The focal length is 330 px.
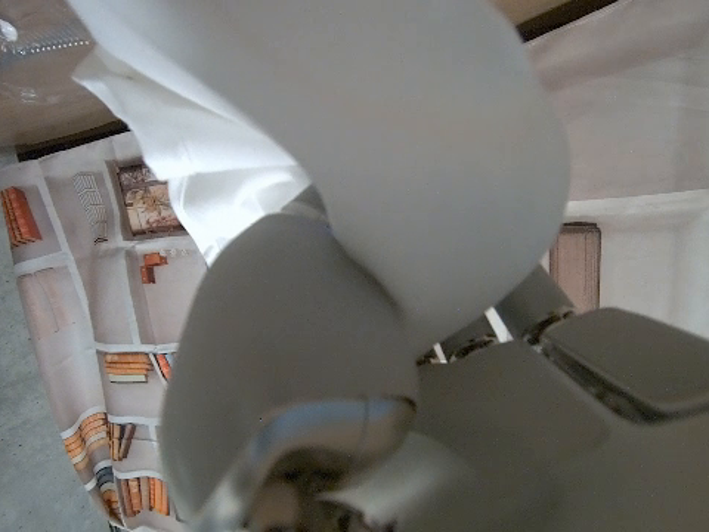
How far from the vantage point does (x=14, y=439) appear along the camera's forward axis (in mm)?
699

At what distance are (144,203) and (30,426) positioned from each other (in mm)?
611

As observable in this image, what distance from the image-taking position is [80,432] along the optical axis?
0.73 m

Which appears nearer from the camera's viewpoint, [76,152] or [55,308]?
[76,152]

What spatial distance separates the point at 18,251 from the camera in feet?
2.23

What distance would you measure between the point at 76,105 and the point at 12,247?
0.41m

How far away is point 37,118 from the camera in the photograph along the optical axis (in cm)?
52.4

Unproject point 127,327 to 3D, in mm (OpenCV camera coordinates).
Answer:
(-475, 118, 652)

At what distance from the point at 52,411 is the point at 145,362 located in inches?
14.32

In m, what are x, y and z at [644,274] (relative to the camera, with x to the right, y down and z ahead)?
(0.343, 0.010, 0.410)

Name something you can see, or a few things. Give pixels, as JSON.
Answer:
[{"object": "napkin", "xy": [349, 133]}]

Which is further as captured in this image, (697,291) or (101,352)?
(101,352)

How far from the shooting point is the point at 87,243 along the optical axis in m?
0.66

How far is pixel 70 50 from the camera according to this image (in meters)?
0.32

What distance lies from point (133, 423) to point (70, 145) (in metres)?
0.56

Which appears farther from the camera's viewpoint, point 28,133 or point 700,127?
point 28,133

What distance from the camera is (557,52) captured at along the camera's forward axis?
395 millimetres

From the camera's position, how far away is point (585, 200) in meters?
0.42
